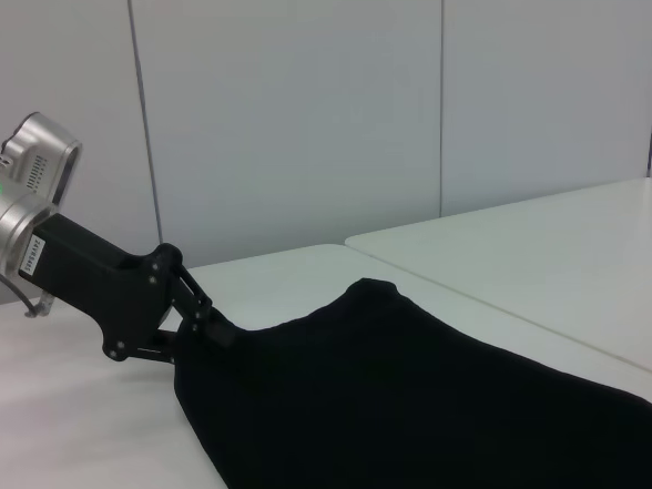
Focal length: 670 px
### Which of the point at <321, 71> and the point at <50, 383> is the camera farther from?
The point at <321, 71>

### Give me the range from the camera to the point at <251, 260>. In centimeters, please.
Approximately 76.8 cm

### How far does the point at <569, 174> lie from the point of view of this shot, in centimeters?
Approximately 102.6 cm

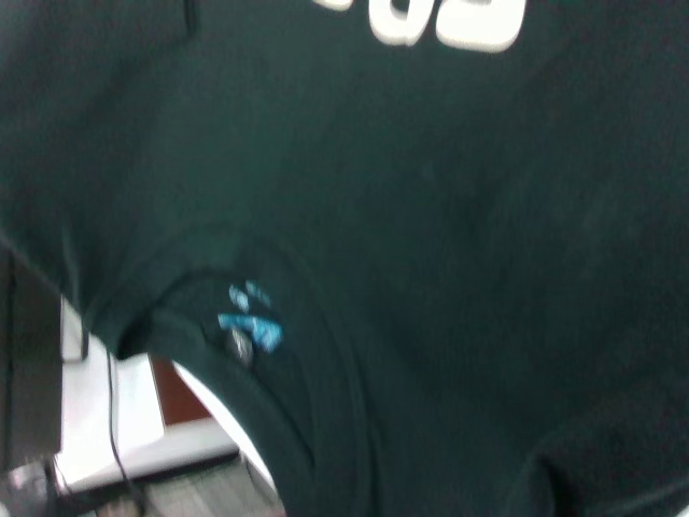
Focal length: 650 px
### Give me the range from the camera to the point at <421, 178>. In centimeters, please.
Approximately 25.1 cm

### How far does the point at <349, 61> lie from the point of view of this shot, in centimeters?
Approximately 27.0 cm

